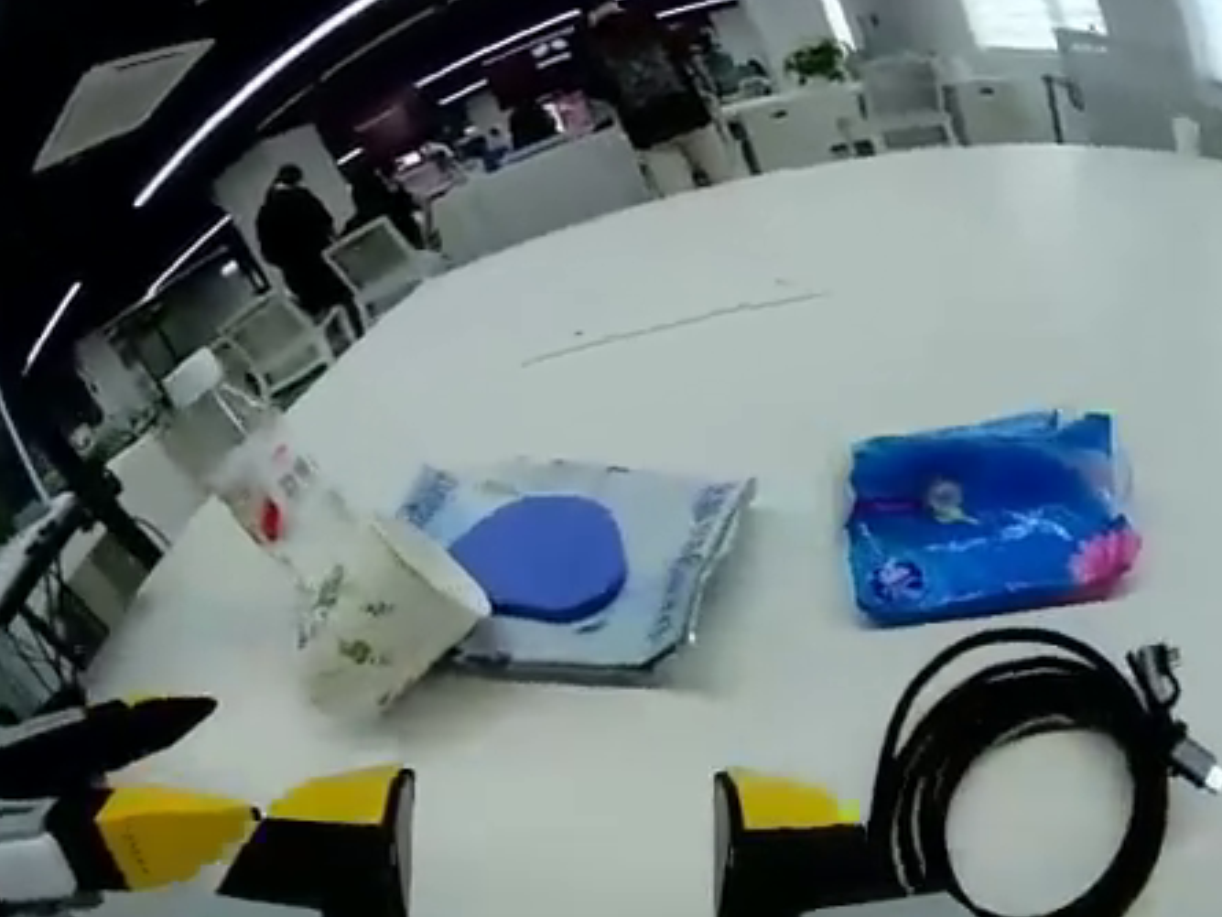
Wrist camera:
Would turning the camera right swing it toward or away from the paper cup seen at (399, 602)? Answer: away from
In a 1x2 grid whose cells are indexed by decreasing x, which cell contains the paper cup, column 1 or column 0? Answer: column 1
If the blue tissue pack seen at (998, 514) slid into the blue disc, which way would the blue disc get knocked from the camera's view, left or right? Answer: left
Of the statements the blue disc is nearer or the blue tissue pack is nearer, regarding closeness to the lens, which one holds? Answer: the blue tissue pack is nearer
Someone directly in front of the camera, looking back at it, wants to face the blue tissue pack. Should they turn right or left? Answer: left
